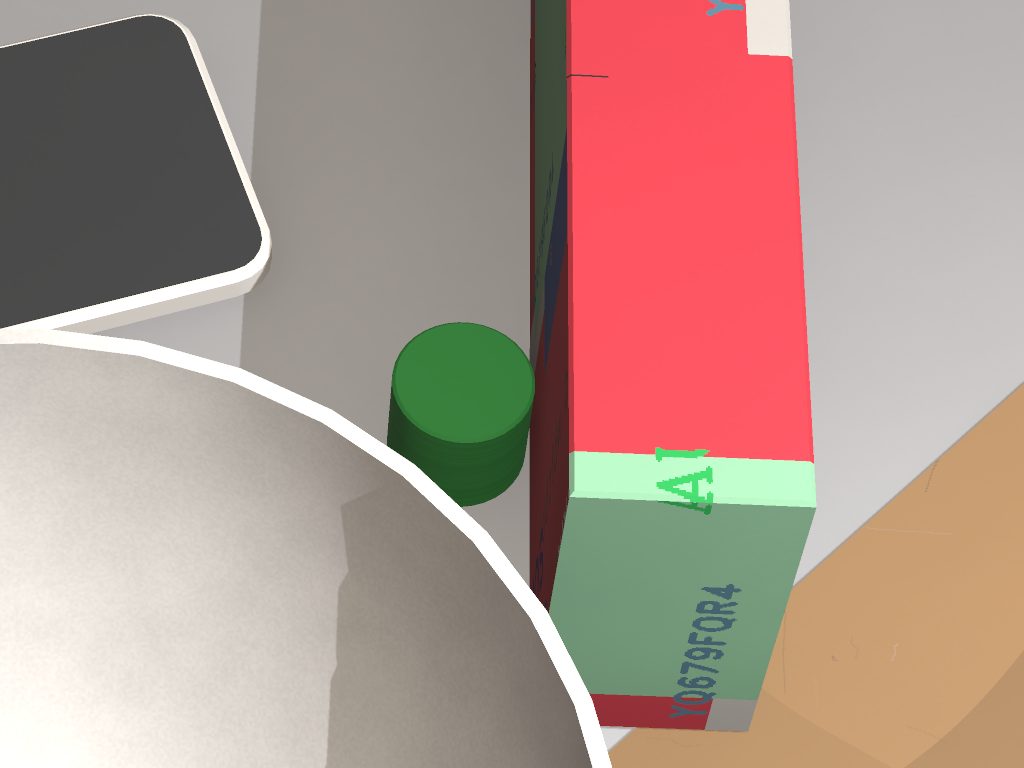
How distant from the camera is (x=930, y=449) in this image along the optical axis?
2.094 feet

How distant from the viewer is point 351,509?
545mm

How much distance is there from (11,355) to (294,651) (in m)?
0.07

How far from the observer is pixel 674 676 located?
581 mm

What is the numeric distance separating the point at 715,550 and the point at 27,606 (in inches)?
4.88

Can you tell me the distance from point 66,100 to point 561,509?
17.1cm

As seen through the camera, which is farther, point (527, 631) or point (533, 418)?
point (533, 418)

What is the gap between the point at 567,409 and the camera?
1.771 feet

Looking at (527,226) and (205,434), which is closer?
(205,434)

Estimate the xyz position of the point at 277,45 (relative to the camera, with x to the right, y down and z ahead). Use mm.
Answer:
(-49, -71, 680)

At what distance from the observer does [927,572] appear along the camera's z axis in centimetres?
62.1

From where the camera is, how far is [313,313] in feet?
2.12

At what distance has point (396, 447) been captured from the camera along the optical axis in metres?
0.62

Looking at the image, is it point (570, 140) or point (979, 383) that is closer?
point (570, 140)

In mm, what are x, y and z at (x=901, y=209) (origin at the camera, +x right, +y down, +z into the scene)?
(81, -36, 669)

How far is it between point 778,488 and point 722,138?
7.2 cm

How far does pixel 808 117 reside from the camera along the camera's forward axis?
681 millimetres
